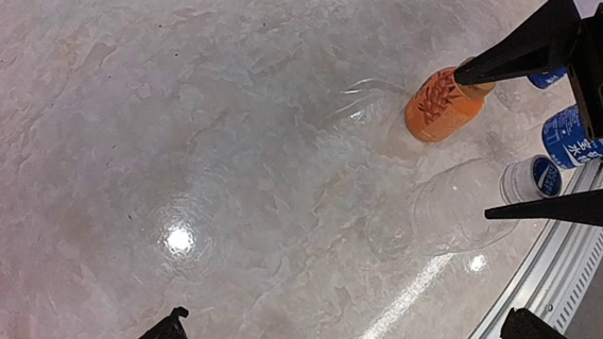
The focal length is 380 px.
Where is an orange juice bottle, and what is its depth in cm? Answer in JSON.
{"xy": [444, 104], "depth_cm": 37.3}
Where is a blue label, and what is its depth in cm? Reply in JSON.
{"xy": [567, 143], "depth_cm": 34.2}
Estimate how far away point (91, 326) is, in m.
0.264
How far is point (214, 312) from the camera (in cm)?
30.7
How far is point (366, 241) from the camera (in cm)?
37.5
